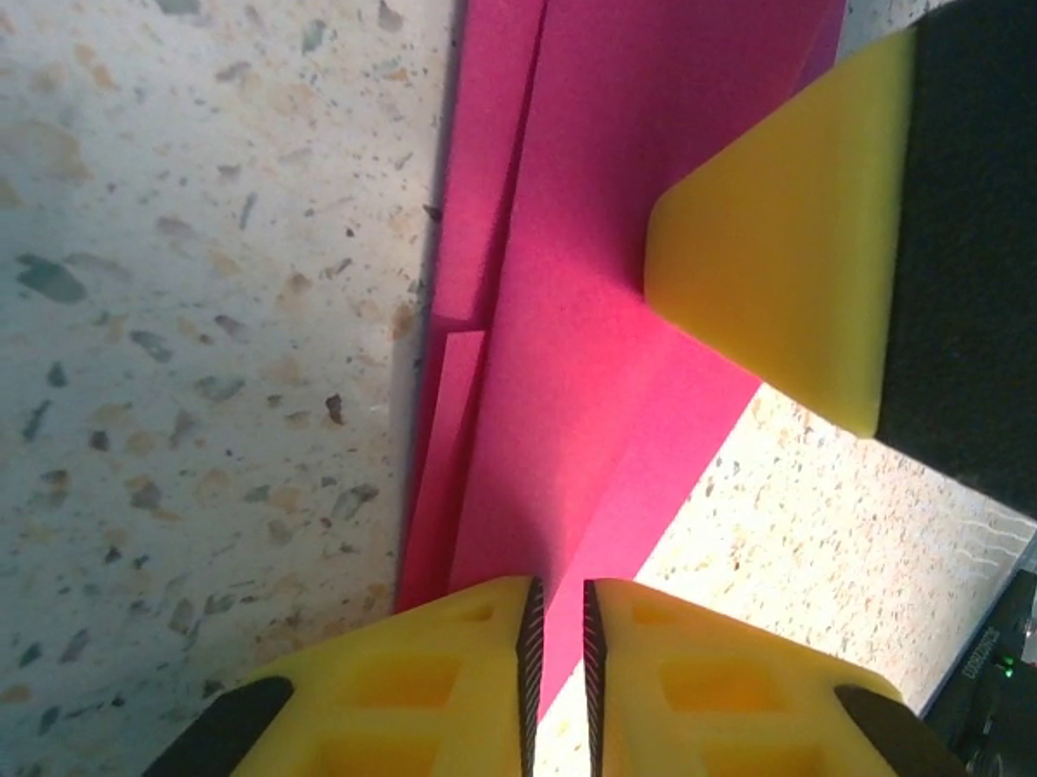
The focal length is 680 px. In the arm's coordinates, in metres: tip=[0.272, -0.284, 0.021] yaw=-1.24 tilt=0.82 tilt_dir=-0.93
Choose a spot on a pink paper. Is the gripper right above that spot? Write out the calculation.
Pink paper: pixel (676, 45)
Where the gripper would land: (517, 580)
Error right in the picture ≈ 0.027 m
Error up in the picture ≈ 0.076 m
Picture right, in the arm's axes = (cos(yaw), sin(yaw)) = (cos(-1.24), sin(-1.24)) = (0.325, -0.946)
Picture up, in the arm's axes = (-sin(yaw), cos(yaw)) = (0.946, 0.325)
Move = error right * picture right + error up * picture up = 0.027 * (0.325, -0.946) + 0.076 * (0.946, 0.325) = (0.081, -0.001) m
New position = tip + move = (0.272, -0.284) + (0.081, -0.001) = (0.353, -0.285) m
Distance to move = sqrt(0.081^2 + (-0.001)^2) = 0.081 m
Lined up (within 0.02 m)? 0.081 >= 0.02, so no
